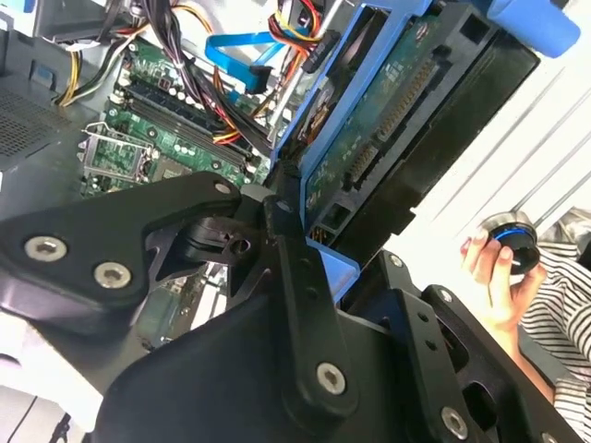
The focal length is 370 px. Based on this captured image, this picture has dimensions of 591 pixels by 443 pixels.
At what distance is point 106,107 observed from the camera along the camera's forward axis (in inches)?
15.12

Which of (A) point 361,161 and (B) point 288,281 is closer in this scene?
(B) point 288,281

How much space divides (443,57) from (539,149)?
0.399 m

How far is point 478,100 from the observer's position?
0.096 metres

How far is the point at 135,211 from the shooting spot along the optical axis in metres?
0.082

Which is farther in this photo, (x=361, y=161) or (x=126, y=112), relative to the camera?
(x=126, y=112)

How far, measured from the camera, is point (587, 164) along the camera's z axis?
1.367ft

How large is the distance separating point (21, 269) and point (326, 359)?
52mm

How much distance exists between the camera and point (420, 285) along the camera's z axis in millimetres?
514

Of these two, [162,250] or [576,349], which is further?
[576,349]

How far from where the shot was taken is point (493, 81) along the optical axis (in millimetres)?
93

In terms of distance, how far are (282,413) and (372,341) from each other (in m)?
0.032

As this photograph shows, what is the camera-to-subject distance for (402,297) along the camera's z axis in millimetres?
96

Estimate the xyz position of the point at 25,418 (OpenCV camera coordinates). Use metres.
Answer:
(-0.959, 0.711, 1.297)

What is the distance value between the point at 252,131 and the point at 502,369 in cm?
26.9

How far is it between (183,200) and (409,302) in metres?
0.064

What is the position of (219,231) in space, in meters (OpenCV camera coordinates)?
(-0.022, 0.003, 0.109)

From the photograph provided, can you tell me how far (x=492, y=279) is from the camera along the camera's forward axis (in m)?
0.433

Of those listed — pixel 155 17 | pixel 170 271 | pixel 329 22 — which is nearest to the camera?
pixel 170 271

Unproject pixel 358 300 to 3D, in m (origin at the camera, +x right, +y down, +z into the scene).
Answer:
(0.021, 0.026, 0.118)

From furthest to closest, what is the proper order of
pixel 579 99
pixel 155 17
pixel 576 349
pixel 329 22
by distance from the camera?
pixel 576 349
pixel 579 99
pixel 155 17
pixel 329 22

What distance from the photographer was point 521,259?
0.429 meters

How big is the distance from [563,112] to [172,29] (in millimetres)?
399
